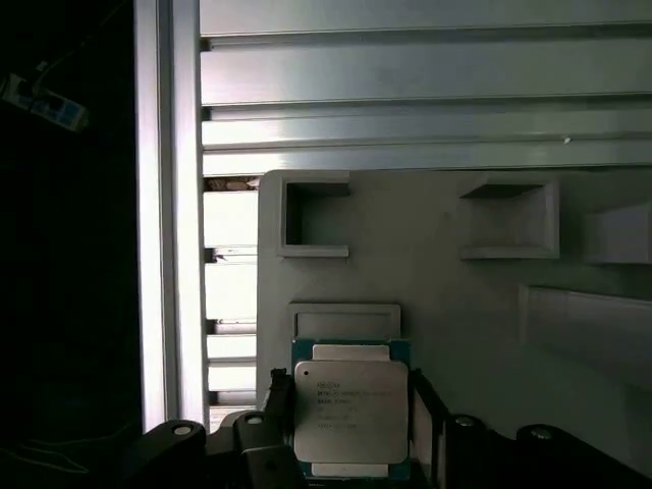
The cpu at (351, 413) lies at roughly 148 millimeters from the camera.
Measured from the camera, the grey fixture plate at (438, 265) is 216 millimeters away.
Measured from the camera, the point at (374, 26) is 225 millimeters away.
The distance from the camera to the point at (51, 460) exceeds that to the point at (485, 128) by 834 millimeters.
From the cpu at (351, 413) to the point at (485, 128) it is 168 millimeters.
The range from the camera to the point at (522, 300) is 214 millimeters.
